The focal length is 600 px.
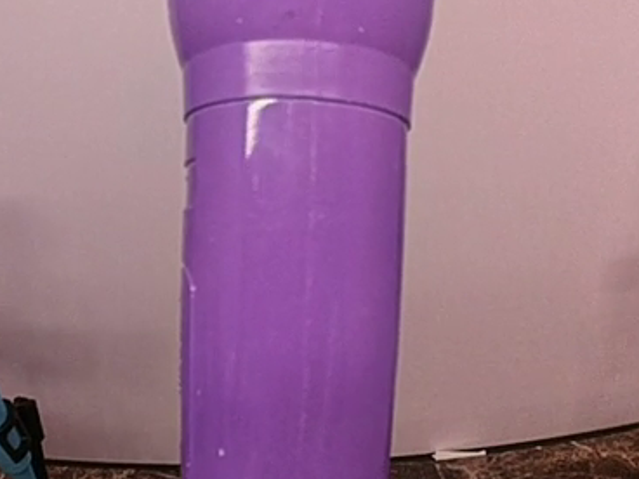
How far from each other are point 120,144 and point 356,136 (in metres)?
0.532

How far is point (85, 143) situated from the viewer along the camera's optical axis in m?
0.555

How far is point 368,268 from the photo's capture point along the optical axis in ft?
0.246

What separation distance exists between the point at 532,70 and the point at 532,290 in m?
0.239

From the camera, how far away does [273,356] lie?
71mm

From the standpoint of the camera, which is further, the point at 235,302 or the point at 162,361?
the point at 162,361

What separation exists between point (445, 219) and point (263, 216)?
0.550 m

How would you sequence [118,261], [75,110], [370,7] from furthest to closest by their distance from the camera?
[118,261], [75,110], [370,7]

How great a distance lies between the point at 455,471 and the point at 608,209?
337 mm

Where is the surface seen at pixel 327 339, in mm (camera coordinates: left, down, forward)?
(-1, 12, 72)

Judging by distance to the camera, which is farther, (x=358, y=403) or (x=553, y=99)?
(x=553, y=99)

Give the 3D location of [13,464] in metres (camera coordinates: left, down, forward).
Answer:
(0.250, 0.189, 0.423)

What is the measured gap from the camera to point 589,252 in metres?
0.627

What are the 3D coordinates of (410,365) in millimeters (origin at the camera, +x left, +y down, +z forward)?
(-102, 139, 647)

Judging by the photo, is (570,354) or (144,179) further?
(570,354)

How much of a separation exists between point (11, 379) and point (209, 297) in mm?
666

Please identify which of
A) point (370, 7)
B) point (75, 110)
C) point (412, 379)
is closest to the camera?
point (370, 7)

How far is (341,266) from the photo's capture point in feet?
0.239

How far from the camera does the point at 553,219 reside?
0.613 metres

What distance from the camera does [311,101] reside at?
0.071 metres

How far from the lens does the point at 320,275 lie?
72 millimetres

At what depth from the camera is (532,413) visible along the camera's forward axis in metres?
0.680

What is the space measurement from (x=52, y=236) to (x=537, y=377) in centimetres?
57.0
